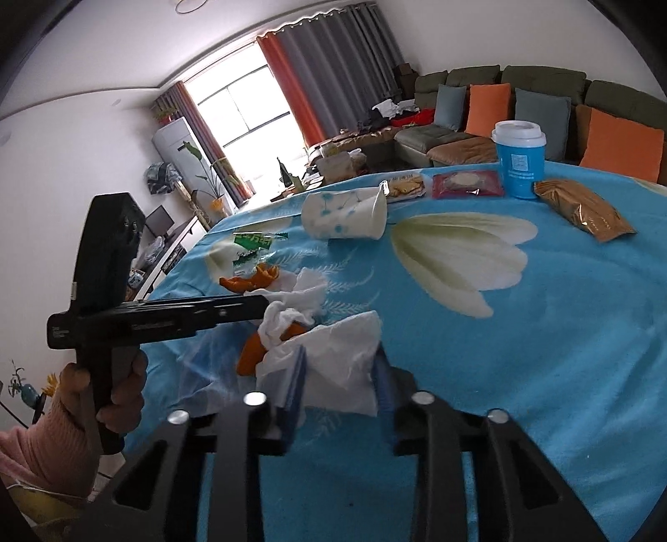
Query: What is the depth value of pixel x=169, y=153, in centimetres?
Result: 243.6 centimetres
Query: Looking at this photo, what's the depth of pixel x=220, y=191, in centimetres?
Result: 305.4 centimetres
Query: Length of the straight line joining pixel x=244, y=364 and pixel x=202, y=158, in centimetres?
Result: 354.2 centimetres
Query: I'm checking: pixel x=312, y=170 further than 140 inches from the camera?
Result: no
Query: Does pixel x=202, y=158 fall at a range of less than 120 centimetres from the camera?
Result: no
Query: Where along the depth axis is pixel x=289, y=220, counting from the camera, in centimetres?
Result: 34.2 centimetres
